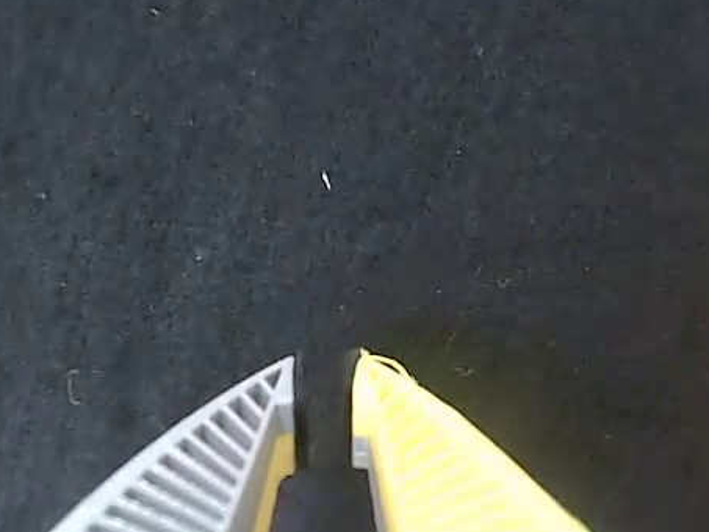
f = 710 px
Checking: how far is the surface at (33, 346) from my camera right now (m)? 0.155m
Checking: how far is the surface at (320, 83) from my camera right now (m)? 0.163m
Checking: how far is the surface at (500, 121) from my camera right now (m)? 0.163m
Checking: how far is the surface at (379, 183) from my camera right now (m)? 0.161m
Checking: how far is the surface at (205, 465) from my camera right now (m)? 0.101m
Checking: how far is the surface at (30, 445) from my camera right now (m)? 0.153m
